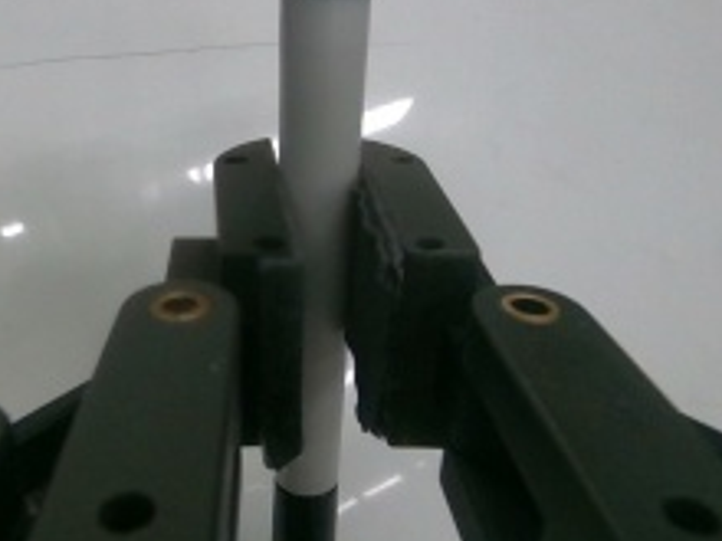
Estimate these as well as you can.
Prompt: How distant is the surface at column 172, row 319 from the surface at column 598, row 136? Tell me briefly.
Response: Somewhere around 5.8 inches.

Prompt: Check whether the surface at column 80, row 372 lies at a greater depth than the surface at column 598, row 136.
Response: no

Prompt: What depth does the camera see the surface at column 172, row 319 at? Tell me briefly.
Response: It's about 3.0 inches away.

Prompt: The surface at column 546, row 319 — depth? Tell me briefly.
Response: Roughly 3.2 inches from the viewpoint.

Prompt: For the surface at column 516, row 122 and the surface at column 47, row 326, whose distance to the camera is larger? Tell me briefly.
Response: the surface at column 516, row 122

